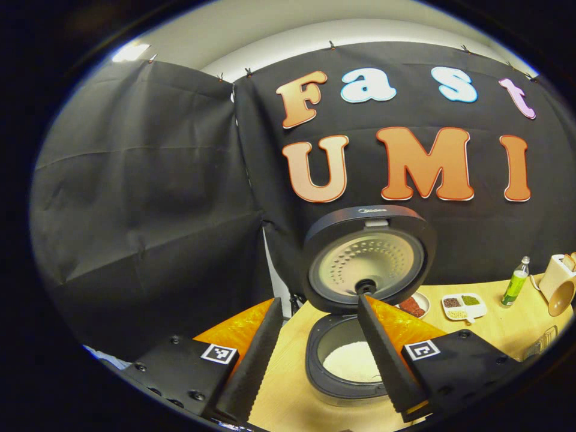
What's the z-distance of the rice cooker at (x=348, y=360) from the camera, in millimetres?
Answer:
291 mm or so.
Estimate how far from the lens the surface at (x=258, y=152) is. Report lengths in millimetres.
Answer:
Roughly 992 mm from the viewpoint.
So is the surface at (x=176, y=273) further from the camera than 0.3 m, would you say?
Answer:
Yes.
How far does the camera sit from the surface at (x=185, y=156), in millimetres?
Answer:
Roughly 702 mm from the viewpoint.
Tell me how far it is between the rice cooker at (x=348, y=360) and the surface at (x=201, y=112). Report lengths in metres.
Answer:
Looks like 1.218 m.
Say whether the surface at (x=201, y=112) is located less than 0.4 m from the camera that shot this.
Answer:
No.
